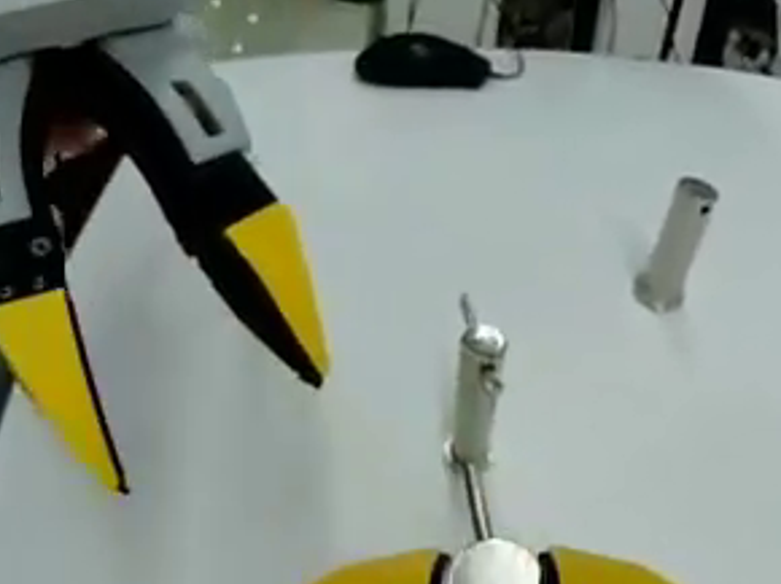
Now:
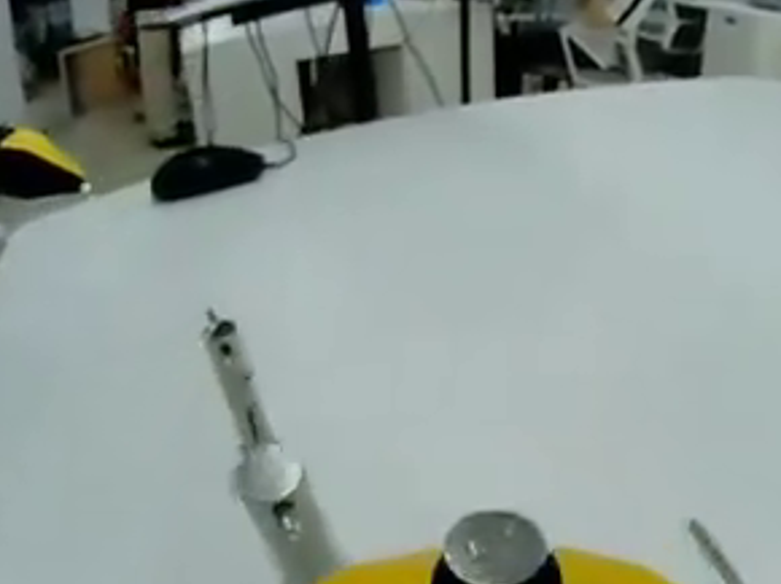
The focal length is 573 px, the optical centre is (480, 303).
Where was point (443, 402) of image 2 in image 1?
[664, 442]
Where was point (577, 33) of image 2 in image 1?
out of view
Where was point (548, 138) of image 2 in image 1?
[772, 131]
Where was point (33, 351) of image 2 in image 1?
hidden
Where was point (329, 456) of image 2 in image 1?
[536, 475]
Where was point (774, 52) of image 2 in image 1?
out of view
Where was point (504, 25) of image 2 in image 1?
out of view
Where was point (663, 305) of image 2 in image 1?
out of view
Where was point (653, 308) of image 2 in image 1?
out of view
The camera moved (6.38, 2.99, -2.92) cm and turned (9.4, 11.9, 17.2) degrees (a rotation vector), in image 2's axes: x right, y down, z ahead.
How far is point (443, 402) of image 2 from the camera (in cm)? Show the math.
Same point in image 1: (664, 442)
Lens distortion: too large to triangulate
Estimated depth ~ 24.8 cm
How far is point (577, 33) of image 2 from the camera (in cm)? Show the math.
Same point in image 1: out of view, so can't triangulate
Estimated depth ~ 212.4 cm
